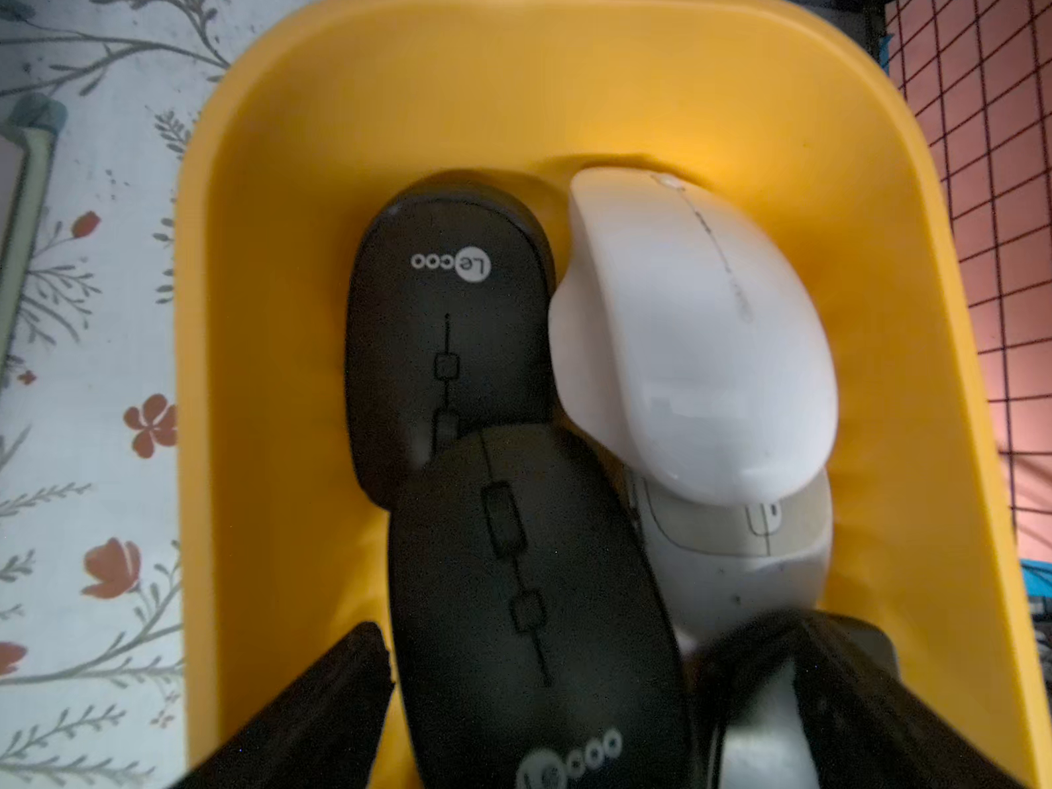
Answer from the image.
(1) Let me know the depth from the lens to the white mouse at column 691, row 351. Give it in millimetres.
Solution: 97 millimetres from the camera.
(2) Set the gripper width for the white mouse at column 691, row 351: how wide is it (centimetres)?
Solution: 7.1 centimetres, roughly.
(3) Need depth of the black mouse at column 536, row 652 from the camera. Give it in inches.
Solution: It's roughly 3.3 inches from the lens.
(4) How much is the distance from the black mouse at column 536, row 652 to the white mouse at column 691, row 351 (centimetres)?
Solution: Roughly 6.5 centimetres.
